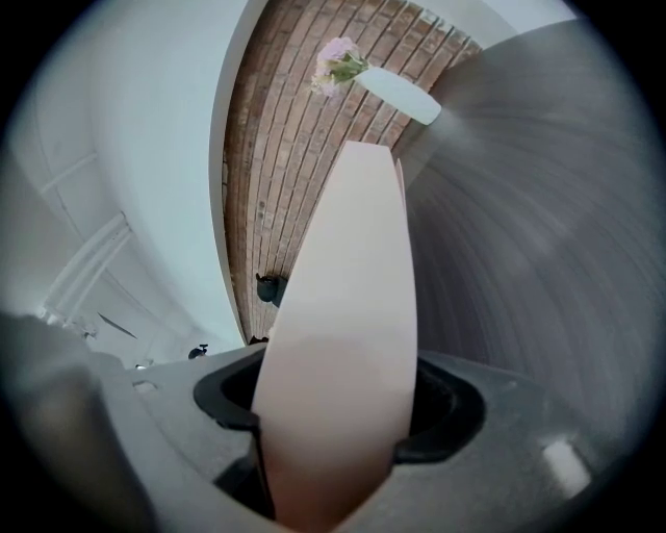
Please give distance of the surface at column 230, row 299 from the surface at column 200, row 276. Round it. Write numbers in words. Thirty-nine centimetres.
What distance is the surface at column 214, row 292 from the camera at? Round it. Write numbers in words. One hundred thirty-five centimetres.
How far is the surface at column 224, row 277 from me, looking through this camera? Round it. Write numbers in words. One hundred fourteen centimetres.
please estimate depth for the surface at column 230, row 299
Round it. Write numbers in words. One hundred forty-four centimetres.
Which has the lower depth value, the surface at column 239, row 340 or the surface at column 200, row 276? The surface at column 200, row 276.
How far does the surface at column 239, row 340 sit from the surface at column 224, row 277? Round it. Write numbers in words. Two hundred forty-two centimetres.
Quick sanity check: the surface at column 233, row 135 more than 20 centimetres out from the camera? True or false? True.
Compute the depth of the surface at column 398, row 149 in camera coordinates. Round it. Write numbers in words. Forty-three centimetres.
